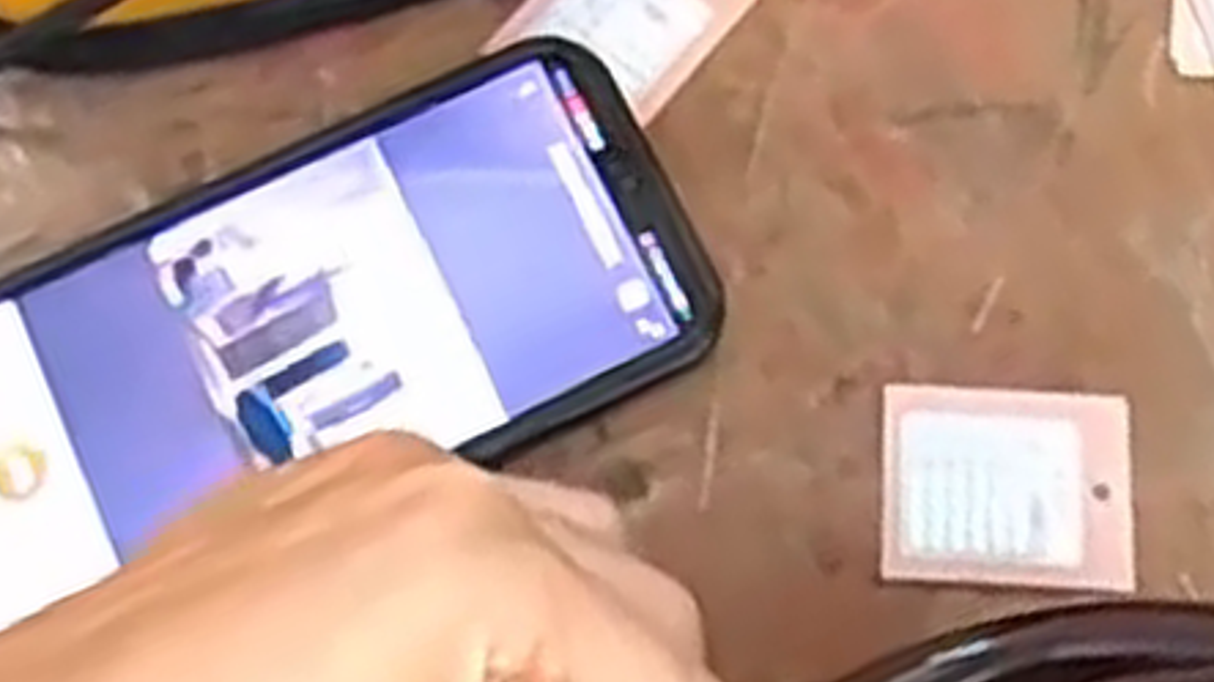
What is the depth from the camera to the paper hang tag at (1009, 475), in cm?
39.7
